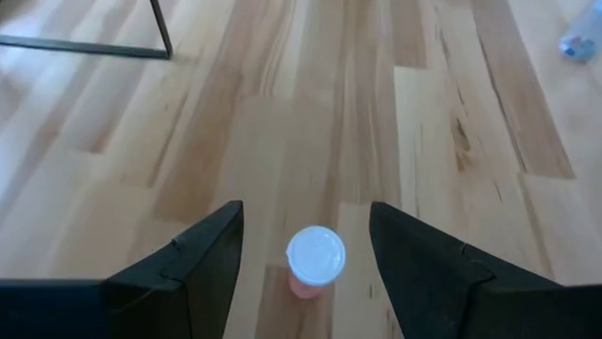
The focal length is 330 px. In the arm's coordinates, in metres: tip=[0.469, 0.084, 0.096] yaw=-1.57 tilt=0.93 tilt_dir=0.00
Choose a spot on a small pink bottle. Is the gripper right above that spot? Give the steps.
Small pink bottle: at (314, 261)
Going straight down, the gripper lands at: (306, 258)
Offset right in the image ≈ 0.004 m
Offset up in the image ≈ -0.001 m
Image right, in the arm's axes = (cos(yaw), sin(yaw)) = (cos(-1.57), sin(-1.57)) = (0.001, -1.000)
Image up, in the arm's axes = (-sin(yaw), cos(yaw)) = (1.000, 0.001)
Move = offset right × image right + offset up × image up = 0.004 × (0.001, -1.000) + (-0.001) × (1.000, 0.001) = (-0.001, -0.004) m
New position = tip + move = (0.469, 0.084) + (-0.001, -0.004) = (0.468, 0.080) m
Distance to move = √((-0.001)² + (-0.004)²) = 0.004 m
Lined up (within 0.02 m)? 0.004 < 0.02, so yes
